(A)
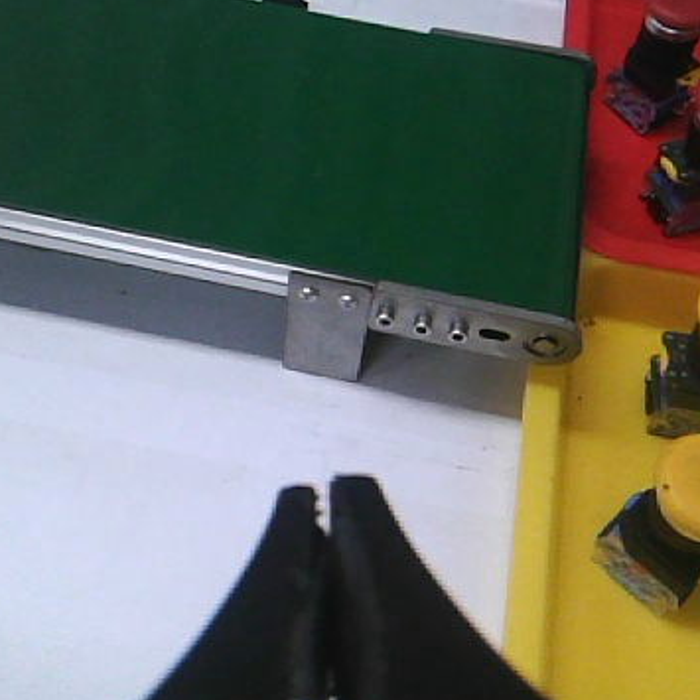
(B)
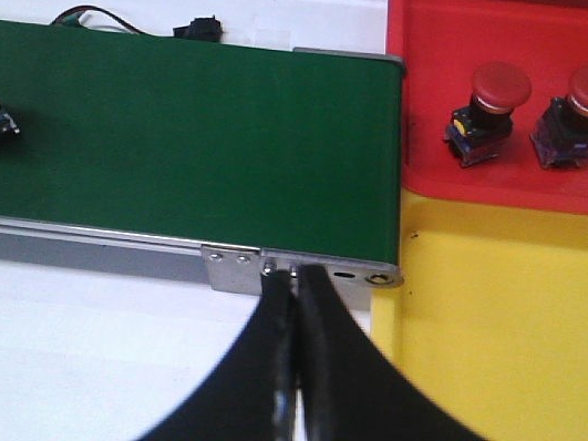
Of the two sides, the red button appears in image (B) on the right.
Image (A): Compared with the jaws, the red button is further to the right in the image.
